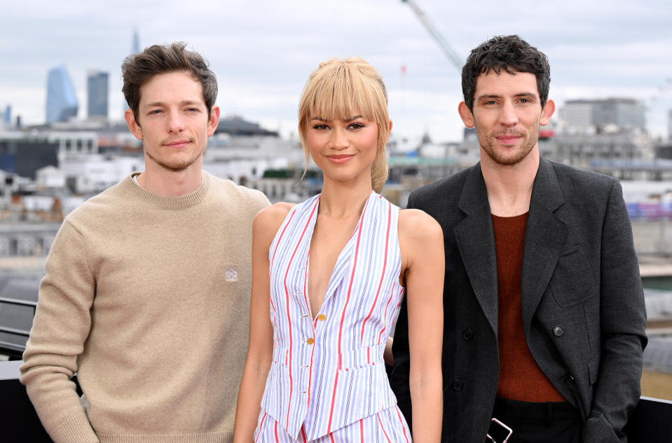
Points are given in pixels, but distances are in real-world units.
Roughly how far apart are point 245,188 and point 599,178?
1466 millimetres

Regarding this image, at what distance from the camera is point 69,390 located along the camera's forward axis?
2951 millimetres

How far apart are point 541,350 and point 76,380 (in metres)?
1.93

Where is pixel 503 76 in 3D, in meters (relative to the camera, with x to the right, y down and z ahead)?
(0.63, -0.55, 2.99)

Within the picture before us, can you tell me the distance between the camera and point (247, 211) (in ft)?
10.8

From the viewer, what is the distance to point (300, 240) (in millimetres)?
2691

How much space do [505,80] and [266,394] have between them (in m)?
1.46

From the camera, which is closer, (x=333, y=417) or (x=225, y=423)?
(x=333, y=417)

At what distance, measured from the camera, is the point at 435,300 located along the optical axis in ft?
8.56

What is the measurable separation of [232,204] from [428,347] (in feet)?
3.60

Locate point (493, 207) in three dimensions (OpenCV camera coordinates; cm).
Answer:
(63, -5, 315)

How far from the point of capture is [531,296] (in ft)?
9.69

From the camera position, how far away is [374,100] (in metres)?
2.63

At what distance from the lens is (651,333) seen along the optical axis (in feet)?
113

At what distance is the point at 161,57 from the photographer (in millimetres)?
3100

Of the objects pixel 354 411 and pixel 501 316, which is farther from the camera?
pixel 501 316

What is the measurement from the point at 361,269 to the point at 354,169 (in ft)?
1.13

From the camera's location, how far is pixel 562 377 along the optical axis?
2.93m

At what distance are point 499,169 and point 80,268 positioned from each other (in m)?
1.66

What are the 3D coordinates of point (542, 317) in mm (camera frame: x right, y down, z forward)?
(769, 357, 2949)
